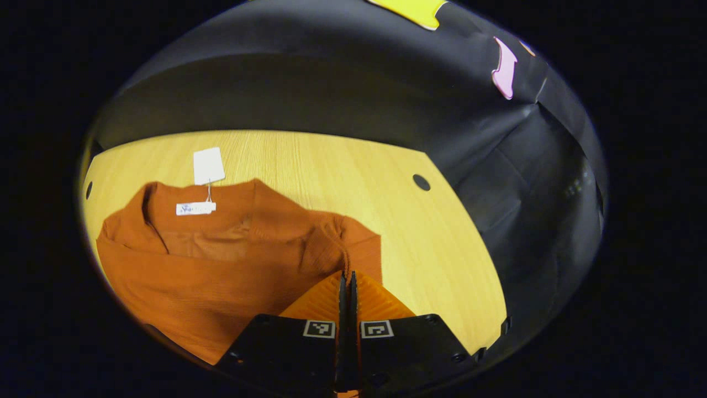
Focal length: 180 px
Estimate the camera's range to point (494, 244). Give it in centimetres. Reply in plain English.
Estimated at 62.3 centimeters.
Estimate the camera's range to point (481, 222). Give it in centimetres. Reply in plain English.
Estimated at 68.8 centimeters.
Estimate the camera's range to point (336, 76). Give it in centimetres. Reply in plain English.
Estimated at 22.0 centimeters.
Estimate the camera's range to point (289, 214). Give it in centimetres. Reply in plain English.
Estimated at 20.1 centimeters.
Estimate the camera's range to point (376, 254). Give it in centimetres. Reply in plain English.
Estimated at 21.5 centimeters.
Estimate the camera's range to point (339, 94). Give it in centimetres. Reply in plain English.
Estimated at 26.5 centimeters.
